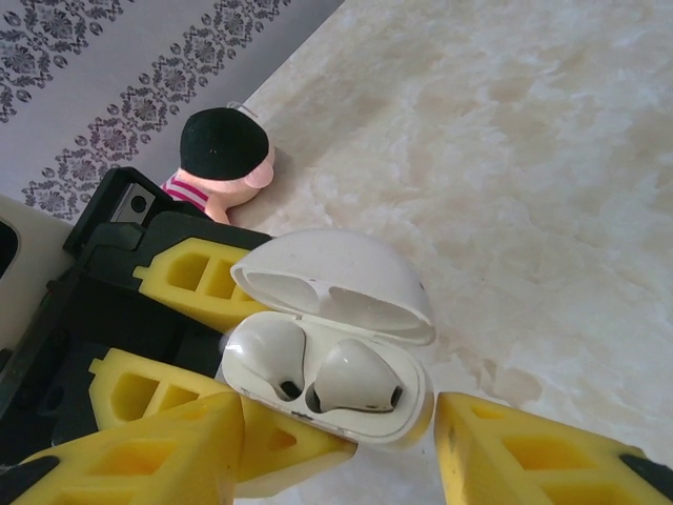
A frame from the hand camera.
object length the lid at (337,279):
4 centimeters
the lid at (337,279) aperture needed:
2 centimeters
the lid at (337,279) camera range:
8 centimeters
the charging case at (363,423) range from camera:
8 centimeters
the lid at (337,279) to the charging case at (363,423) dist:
3 centimeters
